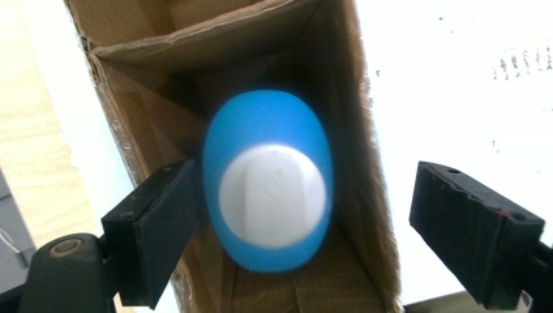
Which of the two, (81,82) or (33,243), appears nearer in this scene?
(81,82)

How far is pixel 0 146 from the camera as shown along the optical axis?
28.6 cm

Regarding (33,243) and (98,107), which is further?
(33,243)

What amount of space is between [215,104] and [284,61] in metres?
0.076

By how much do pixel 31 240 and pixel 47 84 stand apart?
0.561ft

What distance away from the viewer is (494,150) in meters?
0.294

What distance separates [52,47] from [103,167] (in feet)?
0.399

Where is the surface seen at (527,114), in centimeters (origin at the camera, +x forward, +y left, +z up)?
(28.9, -25.9, 4.4)

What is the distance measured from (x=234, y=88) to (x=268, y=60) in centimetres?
4.0

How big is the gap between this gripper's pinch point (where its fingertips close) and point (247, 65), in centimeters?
17.8

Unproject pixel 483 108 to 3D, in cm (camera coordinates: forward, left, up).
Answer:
(28.6, -21.0, 4.9)

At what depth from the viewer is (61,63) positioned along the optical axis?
26.8 cm

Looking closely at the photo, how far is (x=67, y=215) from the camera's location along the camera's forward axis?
0.983 feet

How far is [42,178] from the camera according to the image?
0.292m

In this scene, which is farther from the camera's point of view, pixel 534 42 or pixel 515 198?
pixel 515 198

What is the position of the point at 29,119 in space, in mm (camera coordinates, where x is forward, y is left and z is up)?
(281, 247, 38)

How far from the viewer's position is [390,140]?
0.285 metres

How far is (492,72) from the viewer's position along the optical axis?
0.919 ft

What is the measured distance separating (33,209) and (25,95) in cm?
11.8

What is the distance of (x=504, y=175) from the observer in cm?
29.9

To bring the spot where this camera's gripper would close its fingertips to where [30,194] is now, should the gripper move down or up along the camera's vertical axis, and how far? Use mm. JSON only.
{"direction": "down", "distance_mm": 32}

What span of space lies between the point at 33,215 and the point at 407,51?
42.0 centimetres

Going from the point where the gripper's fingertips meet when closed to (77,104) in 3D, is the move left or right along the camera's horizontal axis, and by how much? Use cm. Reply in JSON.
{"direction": "left", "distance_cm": 20.4}

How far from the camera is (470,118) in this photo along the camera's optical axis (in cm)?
28.7

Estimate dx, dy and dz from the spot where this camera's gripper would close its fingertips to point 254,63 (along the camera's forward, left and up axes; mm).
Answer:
(149, 30, 95)
